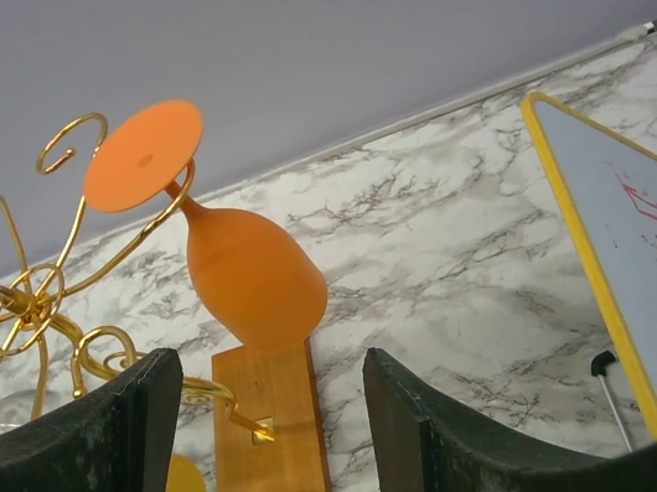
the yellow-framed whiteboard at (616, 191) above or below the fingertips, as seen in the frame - above
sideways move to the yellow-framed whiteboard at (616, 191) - 0.196 metres to the right
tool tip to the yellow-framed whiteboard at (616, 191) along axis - 0.144 metres
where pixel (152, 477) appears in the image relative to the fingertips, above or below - below
